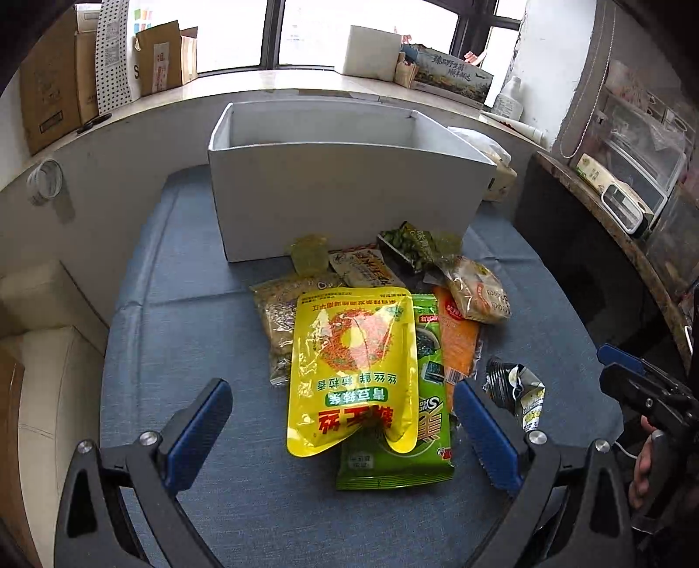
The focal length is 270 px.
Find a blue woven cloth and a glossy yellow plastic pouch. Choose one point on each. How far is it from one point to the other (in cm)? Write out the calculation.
Blue woven cloth: pixel (184, 332), depth ~ 19.8 cm
Glossy yellow plastic pouch: pixel (354, 372), depth ~ 15.6 cm
Offset across the image ~ 14.3 cm
Depth offset = 19.8 - 15.6 = 4.2 cm
Straight-line distance = sqrt(offset across the image**2 + depth offset**2) = sqrt(14.3**2 + 4.2**2) = 14.9 cm
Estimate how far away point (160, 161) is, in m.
0.340
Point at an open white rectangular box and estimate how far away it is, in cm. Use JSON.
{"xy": [341, 192], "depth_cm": 22.2}
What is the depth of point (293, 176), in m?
0.197
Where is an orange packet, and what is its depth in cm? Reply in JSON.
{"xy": [459, 345], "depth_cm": 21.5}
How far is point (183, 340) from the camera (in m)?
0.194
